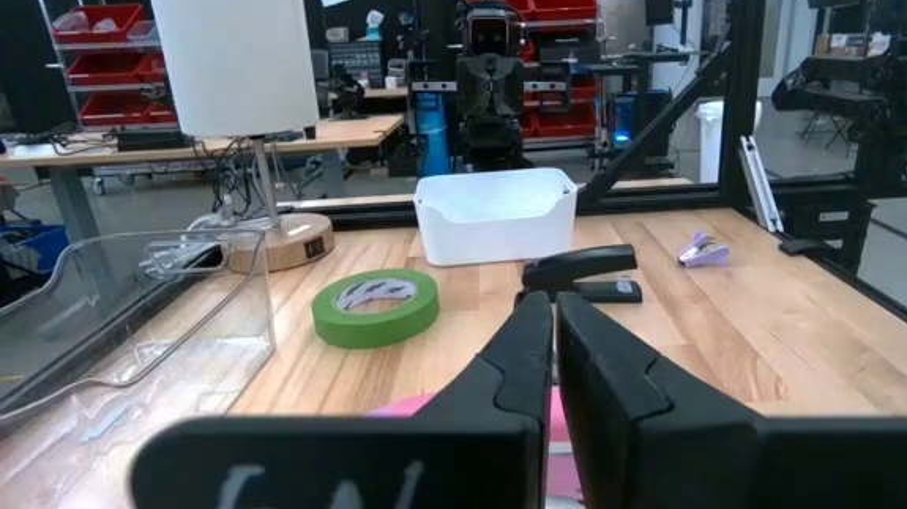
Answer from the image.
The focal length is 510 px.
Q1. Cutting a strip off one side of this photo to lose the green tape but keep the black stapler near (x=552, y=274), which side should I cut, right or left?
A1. left

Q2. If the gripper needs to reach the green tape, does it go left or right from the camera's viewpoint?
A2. left

